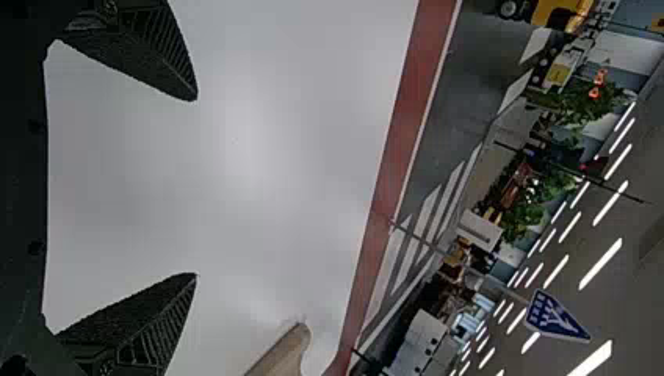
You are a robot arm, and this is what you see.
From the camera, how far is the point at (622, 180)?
Roughly 6499mm.

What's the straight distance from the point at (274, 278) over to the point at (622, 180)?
Roughly 8292mm.

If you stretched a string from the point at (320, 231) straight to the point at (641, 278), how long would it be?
Roughly 5392mm.

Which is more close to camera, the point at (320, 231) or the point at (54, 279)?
The point at (54, 279).

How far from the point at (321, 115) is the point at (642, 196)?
Roughly 7205mm.

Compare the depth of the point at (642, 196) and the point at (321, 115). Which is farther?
The point at (642, 196).

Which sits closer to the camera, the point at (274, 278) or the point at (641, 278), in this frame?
The point at (274, 278).

